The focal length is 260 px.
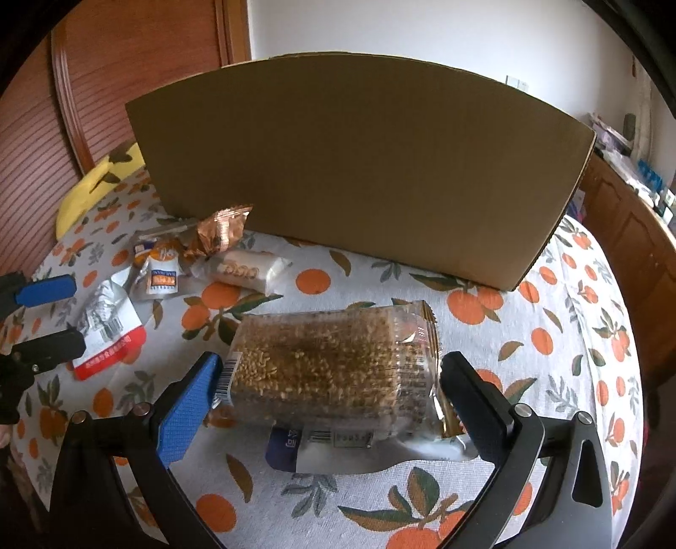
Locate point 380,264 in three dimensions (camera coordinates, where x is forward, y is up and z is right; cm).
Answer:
(16.8, 1.0, 3.2)

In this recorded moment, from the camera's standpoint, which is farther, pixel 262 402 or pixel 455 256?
pixel 455 256

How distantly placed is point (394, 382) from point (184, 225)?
202 mm

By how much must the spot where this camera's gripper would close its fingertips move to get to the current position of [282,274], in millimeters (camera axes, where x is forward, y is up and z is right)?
(31, 40, -32)

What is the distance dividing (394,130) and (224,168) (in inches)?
4.24

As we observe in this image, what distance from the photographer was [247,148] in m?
0.131

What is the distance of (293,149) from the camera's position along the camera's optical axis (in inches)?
4.89

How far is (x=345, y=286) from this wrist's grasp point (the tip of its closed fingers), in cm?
4.3

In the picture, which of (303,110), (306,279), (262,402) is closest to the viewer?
(262,402)

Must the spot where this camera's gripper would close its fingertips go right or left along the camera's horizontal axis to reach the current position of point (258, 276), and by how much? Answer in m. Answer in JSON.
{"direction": "left", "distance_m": 0.042}

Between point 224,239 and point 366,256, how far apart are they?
9.1 cm

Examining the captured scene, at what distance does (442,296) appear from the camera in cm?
15.1

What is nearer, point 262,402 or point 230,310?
point 262,402

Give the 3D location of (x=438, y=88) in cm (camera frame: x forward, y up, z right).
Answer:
(7.8, 7.8, 4.3)

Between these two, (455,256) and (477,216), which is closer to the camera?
(477,216)

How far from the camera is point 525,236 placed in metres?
0.114

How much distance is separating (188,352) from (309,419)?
3.47 inches

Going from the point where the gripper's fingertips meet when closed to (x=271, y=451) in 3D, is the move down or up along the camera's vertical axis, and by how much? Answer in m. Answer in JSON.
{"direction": "down", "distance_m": 0.039}

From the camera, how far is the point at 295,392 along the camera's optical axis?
81 millimetres

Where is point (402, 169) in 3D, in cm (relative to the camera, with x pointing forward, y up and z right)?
(11.5, 5.3, 3.4)

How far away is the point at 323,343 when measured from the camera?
0.310ft

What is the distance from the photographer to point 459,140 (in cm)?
9.3

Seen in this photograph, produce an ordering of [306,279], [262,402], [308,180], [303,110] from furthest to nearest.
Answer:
[306,279] > [308,180] > [303,110] > [262,402]

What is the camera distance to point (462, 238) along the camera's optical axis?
13.3 cm

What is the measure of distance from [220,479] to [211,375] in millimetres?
54

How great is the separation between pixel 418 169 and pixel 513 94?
0.201ft

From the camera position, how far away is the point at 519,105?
0.067 m
